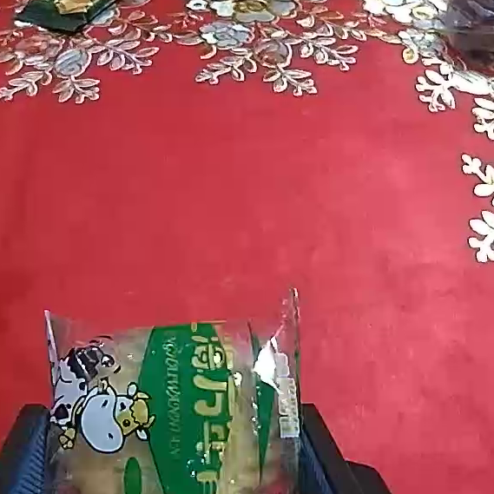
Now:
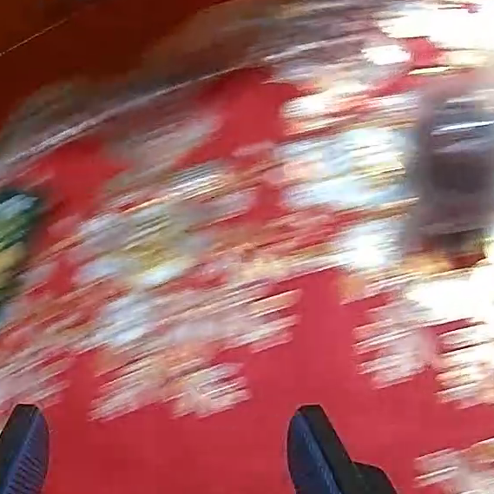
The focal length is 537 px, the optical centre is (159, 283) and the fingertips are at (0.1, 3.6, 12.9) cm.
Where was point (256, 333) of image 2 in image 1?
[330, 59]
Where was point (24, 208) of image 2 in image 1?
out of view
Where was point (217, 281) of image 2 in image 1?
[300, 29]
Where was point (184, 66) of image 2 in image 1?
out of view
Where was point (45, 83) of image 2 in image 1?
out of view
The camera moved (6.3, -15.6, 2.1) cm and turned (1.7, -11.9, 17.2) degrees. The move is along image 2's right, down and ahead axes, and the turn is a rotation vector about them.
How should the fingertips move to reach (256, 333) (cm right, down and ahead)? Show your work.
In image 1: (330, 59)
Lens distortion: too large to triangulate
Depth by eye: about 21.1 cm
Right of the camera = (x - centre x) * depth / focal length = (256 - 159) * 21.1 / 537 = 3.8 cm
Down from the camera = (y - centre y) * depth / focal length = (333 - 283) * 21.1 / 537 = 2.0 cm
From the fingertips = (right, down, depth) - fingertips = (3.8, 2.0, 21.1) - (0.1, 3.6, 12.9) = (3.7, -1.6, 8.2) cm
Between the fingers? no
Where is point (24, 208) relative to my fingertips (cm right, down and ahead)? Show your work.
In image 1: out of view, so can't triangulate
Depth by eye: about 29.1 cm
Right of the camera: about -7.5 cm
Down from the camera: about -4.2 cm
From the fingertips = (right, down, depth) - fingertips = (-7.5, -4.2, 29.1) - (0.1, 3.6, 12.9) = (-7.6, -7.8, 16.2) cm
Between the fingers? no
